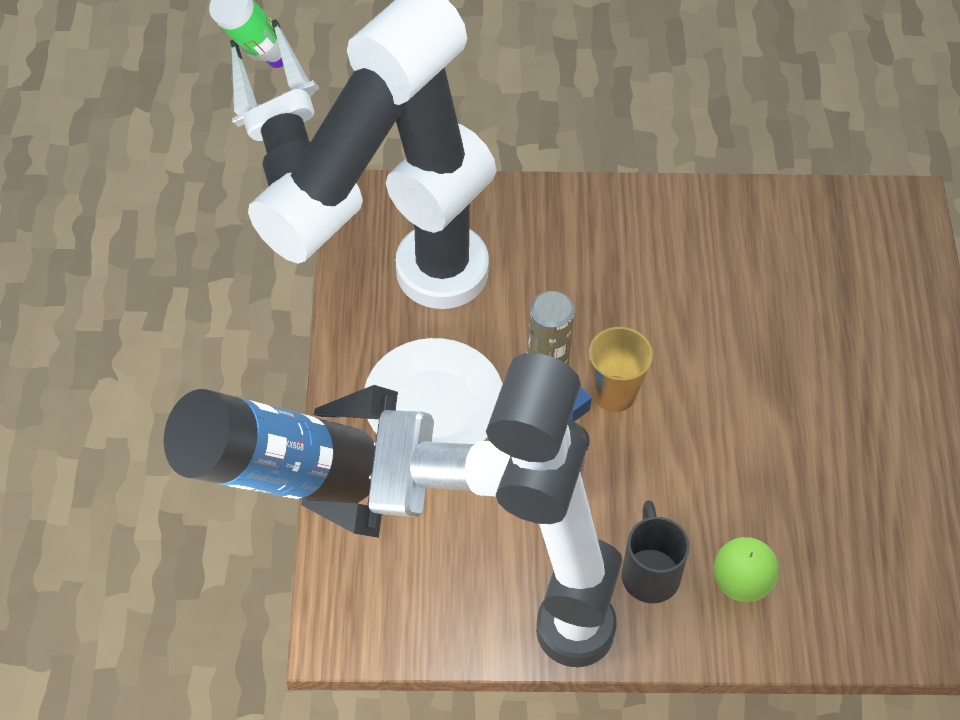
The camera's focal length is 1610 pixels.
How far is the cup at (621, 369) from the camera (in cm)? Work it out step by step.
Actual size ≈ 10.5 cm
Endpoints: (621, 327), (621, 411)
Size in pixels = 411 − 327 = 84 px
Depth = focal length × actual size ÷ size in pixels = 1610 × 10.5 ÷ 84 = 201.2 cm
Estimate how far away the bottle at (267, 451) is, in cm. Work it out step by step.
Actual size ≈ 8.6 cm
Endpoints: (260, 491), (277, 407)
Size in pixels = √((277 − 260)² + (491 − 407)²) = 86 px
Depth = focal length × actual size ÷ size in pixels = 1610 × 8.6 ÷ 86 = 161.0 cm
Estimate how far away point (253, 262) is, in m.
2.95
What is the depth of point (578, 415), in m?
1.99
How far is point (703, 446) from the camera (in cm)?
197.9
